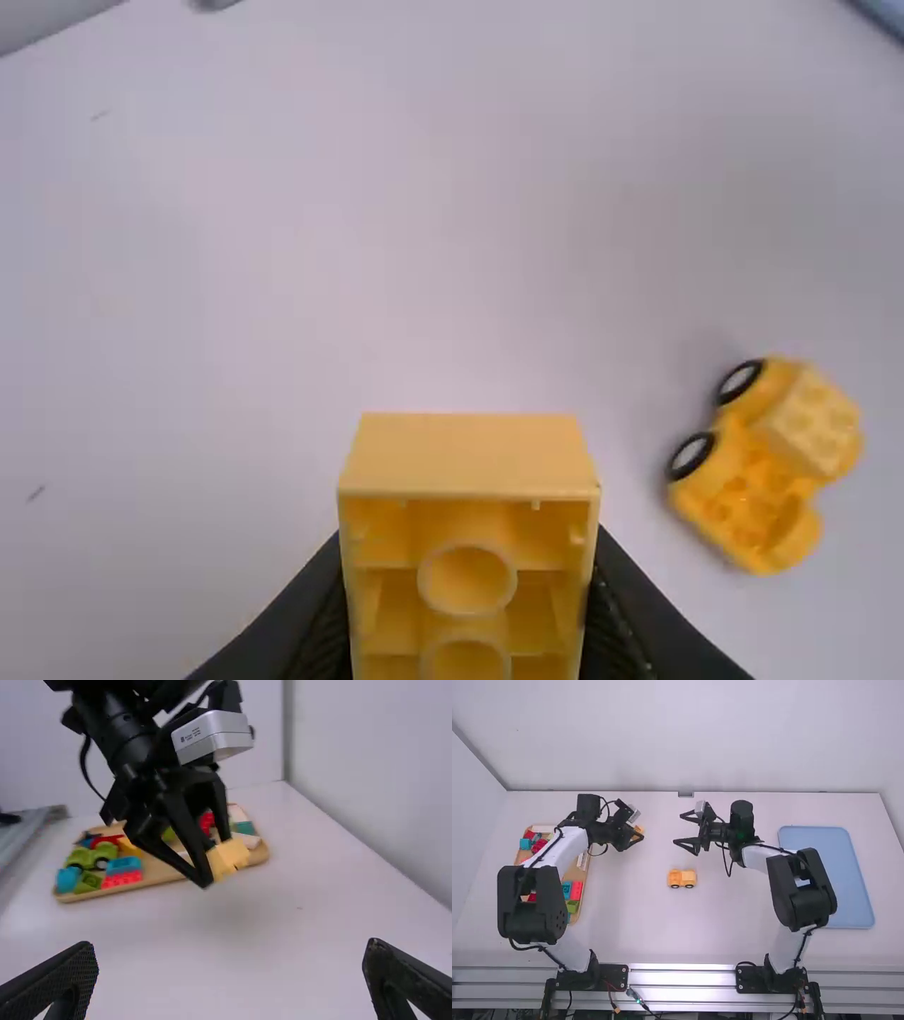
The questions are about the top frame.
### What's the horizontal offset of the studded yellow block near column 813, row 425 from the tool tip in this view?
14.9 centimetres to the right

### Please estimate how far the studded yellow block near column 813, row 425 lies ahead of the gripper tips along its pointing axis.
12.5 centimetres

